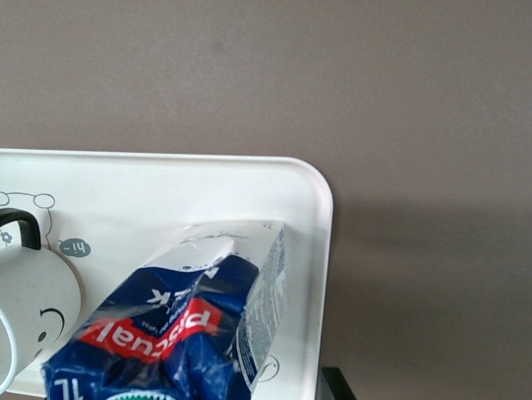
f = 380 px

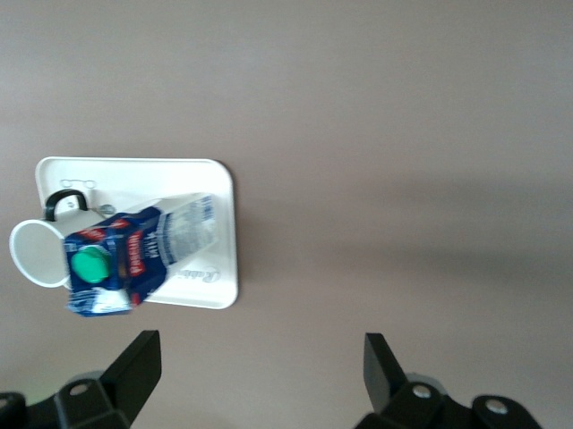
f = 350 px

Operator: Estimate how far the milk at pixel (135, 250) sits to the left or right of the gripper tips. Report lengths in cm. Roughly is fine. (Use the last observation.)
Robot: left by 13
